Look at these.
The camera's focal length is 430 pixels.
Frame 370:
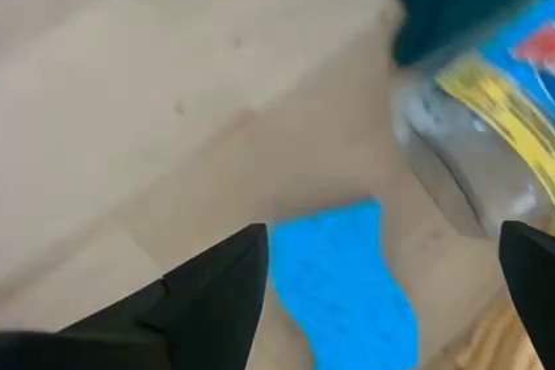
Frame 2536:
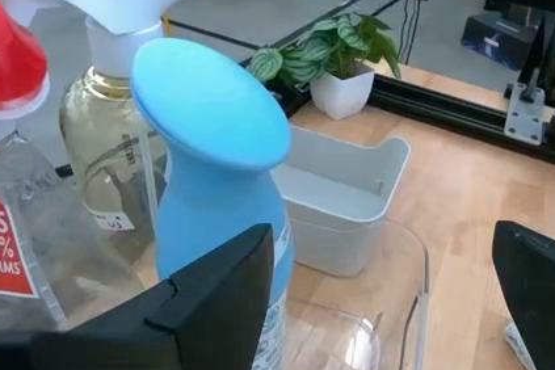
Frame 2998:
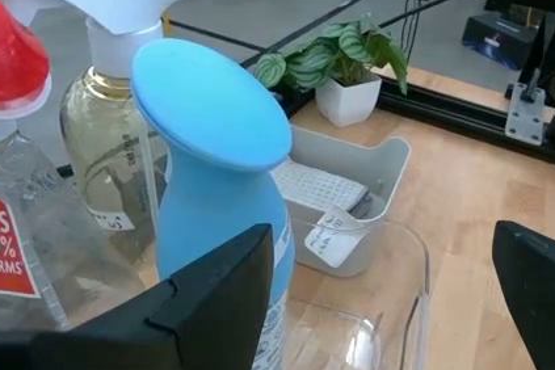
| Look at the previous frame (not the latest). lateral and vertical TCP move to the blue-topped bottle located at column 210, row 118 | left by 51mm, then up by 23mm |
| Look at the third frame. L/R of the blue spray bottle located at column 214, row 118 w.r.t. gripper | left |
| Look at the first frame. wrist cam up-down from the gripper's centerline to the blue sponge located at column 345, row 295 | down by 106mm |
